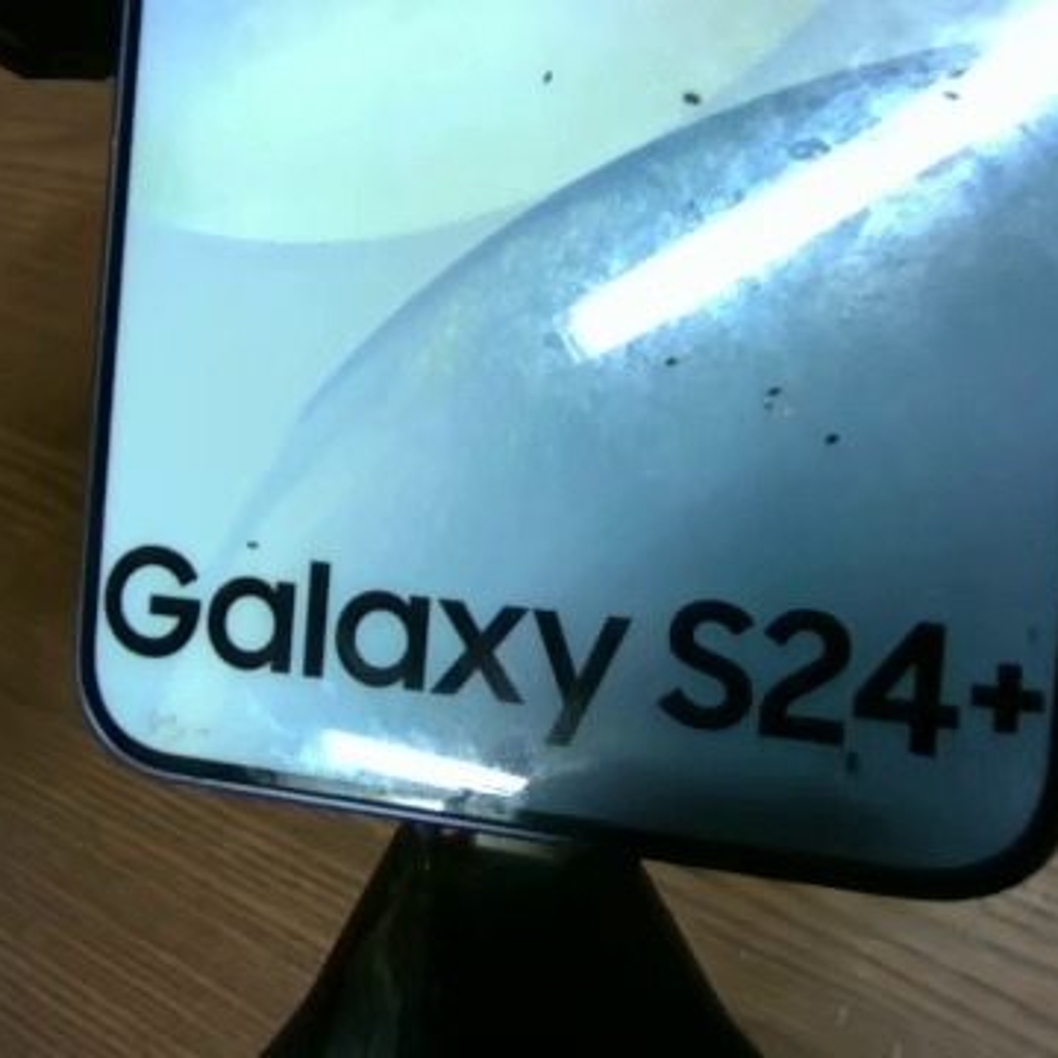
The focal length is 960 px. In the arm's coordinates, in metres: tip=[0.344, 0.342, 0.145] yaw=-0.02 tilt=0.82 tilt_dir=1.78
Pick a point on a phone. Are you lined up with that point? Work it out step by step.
Phone: pixel (606, 362)
Going straight down, the gripper lands at: (541, 875)
Offset right in the image: about 0.014 m
Offset up in the image: about 0.032 m
Image right, in the arm's axes = (cos(yaw), sin(yaw)) = (cos(-0.02), sin(-0.02)) = (1.000, -0.020)
Image up, in the arm's axes = (-sin(yaw), cos(yaw)) = (0.020, 1.000)
Move = offset right * image right + offset up * image up = 0.014 * (1.000, -0.020) + 0.032 * (0.020, 1.000) = (0.015, 0.032) m
Target = tip + move = (0.344, 0.342) + (0.015, 0.032) = (0.359, 0.374) m
Distance to move = sqrt(0.015^2 + 0.032^2) = 0.035 m
Lined up (within 0.02 m)? 0.035 >= 0.02, so no
